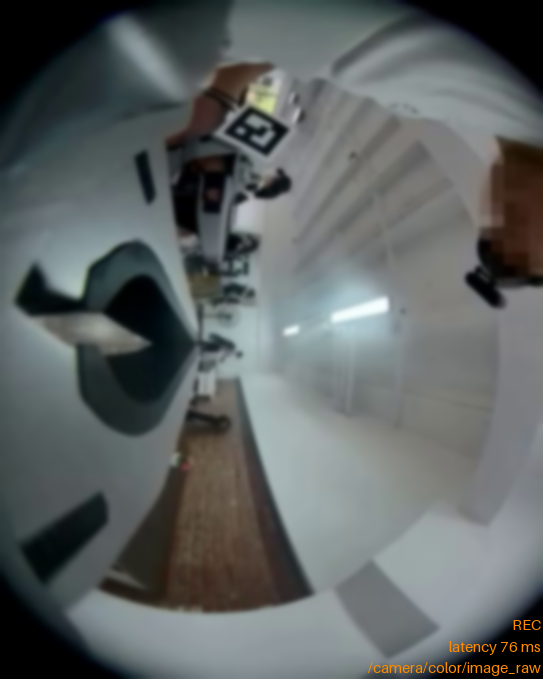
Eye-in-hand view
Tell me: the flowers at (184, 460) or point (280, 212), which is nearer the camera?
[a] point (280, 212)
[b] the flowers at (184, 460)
b
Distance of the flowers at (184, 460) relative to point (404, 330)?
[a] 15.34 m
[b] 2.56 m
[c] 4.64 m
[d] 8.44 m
b
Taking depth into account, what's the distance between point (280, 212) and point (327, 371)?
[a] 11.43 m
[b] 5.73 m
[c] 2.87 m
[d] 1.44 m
b
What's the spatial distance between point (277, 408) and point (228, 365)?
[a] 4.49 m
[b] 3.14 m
b
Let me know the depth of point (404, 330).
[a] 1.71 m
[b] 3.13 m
a
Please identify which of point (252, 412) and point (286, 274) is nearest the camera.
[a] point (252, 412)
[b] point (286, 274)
a
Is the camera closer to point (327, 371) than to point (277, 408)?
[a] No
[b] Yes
a
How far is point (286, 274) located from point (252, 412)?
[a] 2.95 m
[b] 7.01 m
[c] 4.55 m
c
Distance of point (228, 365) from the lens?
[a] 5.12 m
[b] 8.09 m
a
